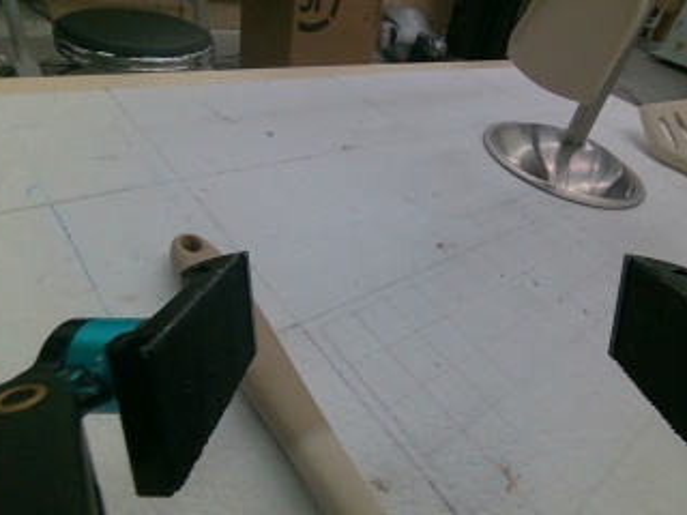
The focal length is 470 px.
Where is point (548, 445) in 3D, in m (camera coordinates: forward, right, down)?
(0.181, 0.083, 0.076)

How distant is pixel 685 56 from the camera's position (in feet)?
10.98

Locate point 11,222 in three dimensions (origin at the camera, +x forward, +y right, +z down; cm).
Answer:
(23.2, -15.4, -1.7)

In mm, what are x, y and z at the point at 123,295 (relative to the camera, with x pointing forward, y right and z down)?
(209, -93, 16)

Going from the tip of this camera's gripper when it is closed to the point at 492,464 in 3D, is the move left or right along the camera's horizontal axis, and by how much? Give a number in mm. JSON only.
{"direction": "right", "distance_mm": 36}

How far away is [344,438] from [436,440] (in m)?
0.04

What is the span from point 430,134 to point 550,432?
0.28m

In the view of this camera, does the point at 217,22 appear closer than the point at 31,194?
No

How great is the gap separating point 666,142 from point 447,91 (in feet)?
0.77

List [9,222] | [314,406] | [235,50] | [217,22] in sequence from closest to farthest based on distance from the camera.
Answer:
[314,406] < [9,222] < [235,50] < [217,22]

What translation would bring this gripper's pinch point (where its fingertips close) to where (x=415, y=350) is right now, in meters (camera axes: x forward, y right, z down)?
(0.097, 0.012, 0.035)

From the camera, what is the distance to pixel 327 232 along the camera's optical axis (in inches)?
10.43

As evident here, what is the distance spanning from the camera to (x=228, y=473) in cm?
15.8

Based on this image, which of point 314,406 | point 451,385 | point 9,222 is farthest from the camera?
point 9,222

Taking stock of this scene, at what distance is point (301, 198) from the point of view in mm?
287

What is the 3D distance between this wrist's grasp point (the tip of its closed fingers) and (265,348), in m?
0.09

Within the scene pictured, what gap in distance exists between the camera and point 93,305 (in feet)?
0.66

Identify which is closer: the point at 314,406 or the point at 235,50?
the point at 314,406

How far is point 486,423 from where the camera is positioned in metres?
0.18

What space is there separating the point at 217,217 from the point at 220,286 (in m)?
0.18

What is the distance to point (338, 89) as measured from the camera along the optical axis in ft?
1.43

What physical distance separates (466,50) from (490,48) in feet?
0.58

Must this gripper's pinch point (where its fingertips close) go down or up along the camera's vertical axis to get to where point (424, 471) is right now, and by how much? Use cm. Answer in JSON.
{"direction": "down", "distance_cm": 7.0}

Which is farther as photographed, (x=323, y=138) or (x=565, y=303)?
(x=323, y=138)

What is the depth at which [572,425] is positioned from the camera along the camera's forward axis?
0.622 feet

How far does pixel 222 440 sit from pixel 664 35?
4.52 m

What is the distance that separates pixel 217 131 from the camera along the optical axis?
1.090 ft
